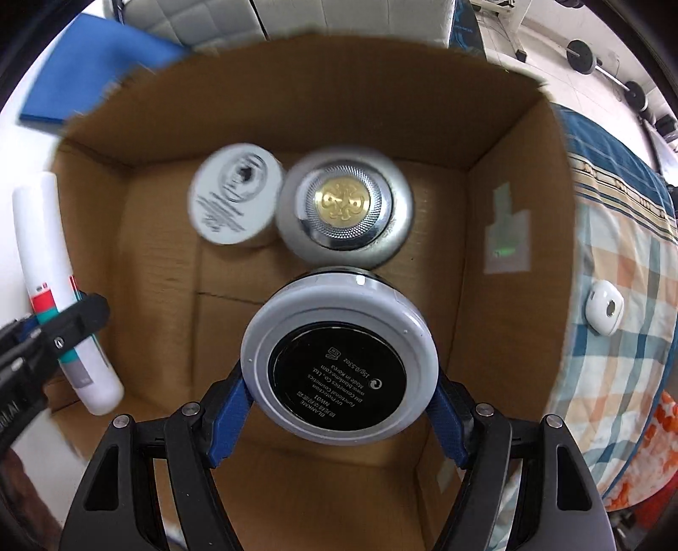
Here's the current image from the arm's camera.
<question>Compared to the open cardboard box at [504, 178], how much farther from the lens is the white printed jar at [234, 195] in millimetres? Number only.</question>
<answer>33</answer>
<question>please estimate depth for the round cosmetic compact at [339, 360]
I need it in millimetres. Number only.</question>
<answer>86</answer>
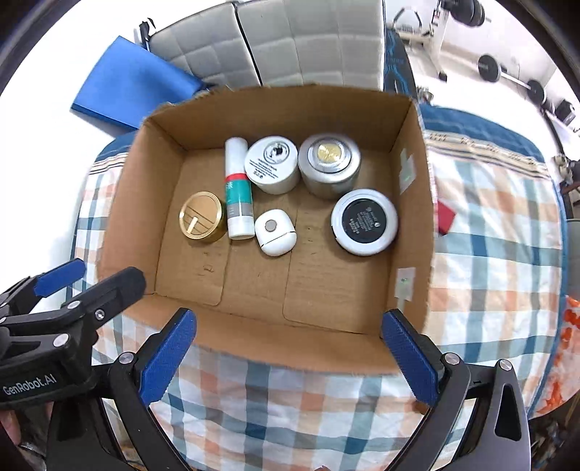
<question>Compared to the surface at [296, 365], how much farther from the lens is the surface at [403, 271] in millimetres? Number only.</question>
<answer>52</answer>
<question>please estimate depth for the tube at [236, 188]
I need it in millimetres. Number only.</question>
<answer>261</answer>
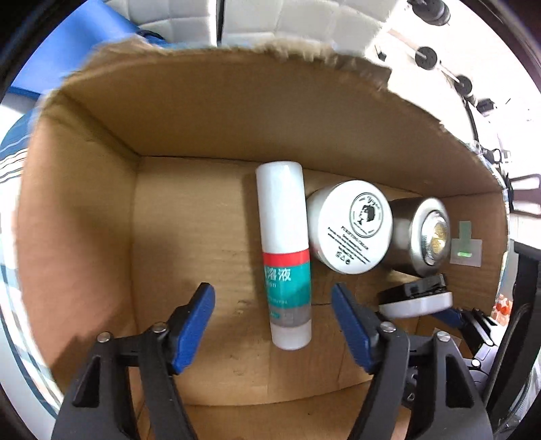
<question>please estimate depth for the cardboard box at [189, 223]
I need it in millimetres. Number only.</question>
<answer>150</answer>
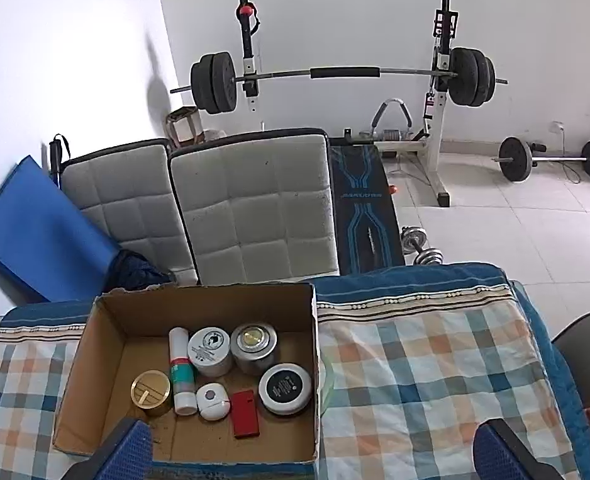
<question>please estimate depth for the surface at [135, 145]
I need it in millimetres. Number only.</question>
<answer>993</answer>
